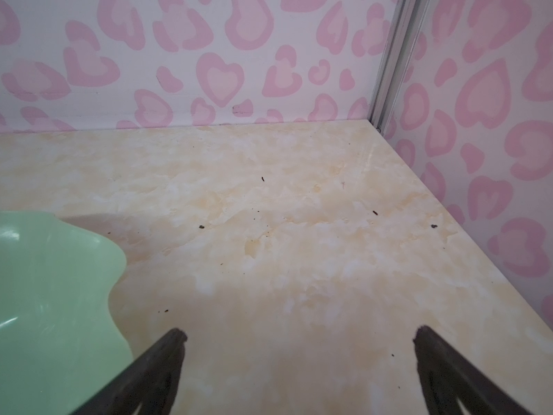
[request] What is the two-direction offset between the gripper axis and the pale mint-green wavy-rimmed bowl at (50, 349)?
[reply] left 6.4 inches and down 2.4 inches
[request] The pale mint-green wavy-rimmed bowl: how far in front of the fingers, along the direction the hand points?
[reply] 1.5 inches
